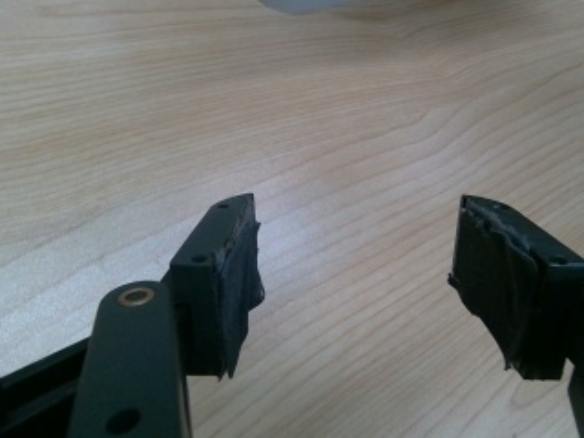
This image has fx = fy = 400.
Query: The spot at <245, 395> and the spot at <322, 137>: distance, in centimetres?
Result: 10.8 cm
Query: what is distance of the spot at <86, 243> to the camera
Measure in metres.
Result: 0.134 m
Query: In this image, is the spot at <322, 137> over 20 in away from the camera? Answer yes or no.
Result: no
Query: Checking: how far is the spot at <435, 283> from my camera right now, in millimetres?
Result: 162 mm
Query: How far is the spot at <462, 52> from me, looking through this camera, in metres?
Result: 0.229 m
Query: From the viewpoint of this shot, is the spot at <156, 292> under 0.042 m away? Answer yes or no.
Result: no
